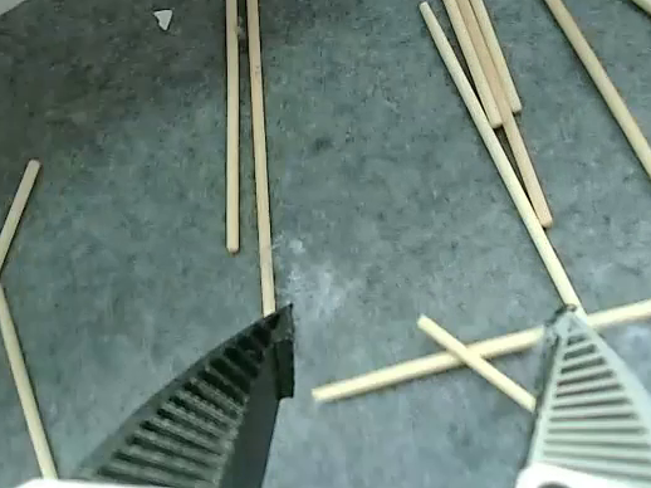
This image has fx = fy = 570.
Operator: What is the direct line distance between the surface at (184, 352) and the surface at (79, 249)?
Robot: About 7.3 centimetres, straight-line.
Operator: Please report the distance between the lens and the surface at (435, 167).
Robot: I'd estimate 25.2 centimetres.
Operator: Give the 3D distance separating the surface at (53, 465) and the surface at (65, 228).
Robot: My estimate is 10.9 centimetres.
Operator: Depth estimate for the surface at (65, 228), please.
Robot: That's 27.8 centimetres.
Operator: depth from camera for the surface at (79, 249)
Robot: Looks like 27.5 centimetres.
